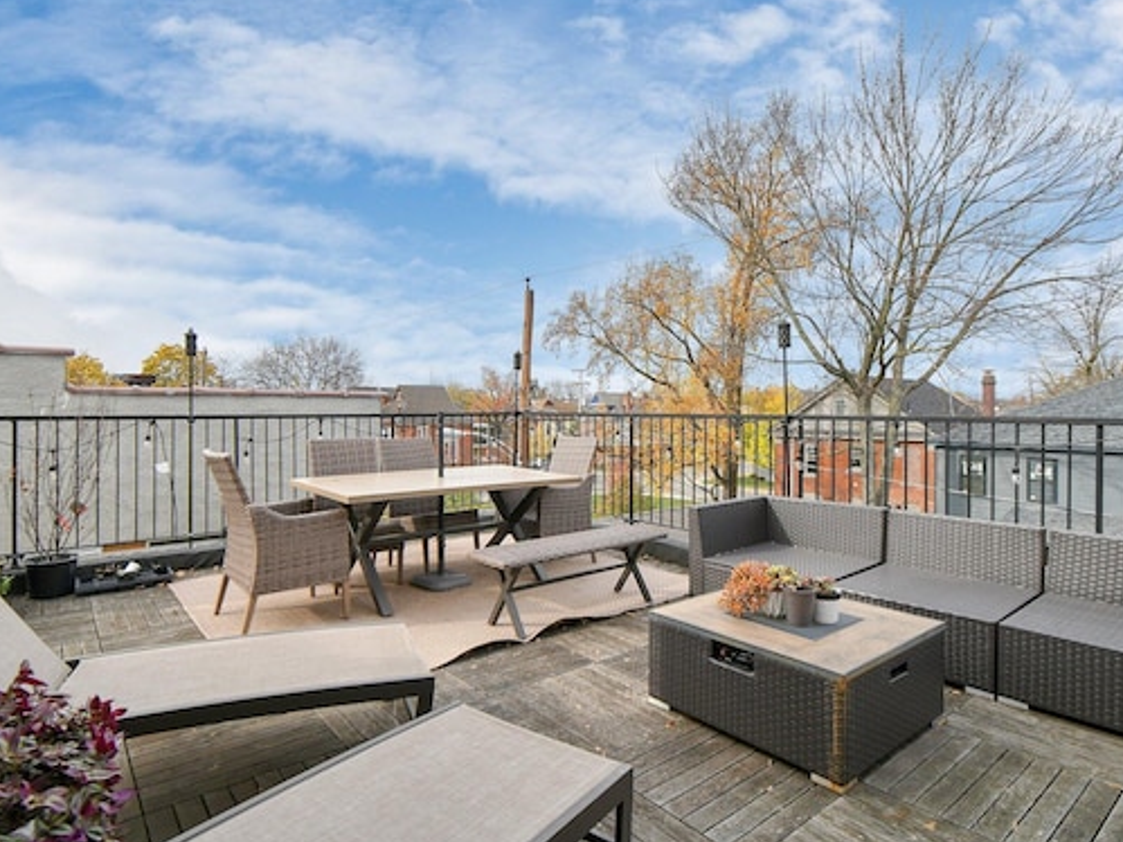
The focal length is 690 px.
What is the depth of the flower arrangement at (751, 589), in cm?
261.3
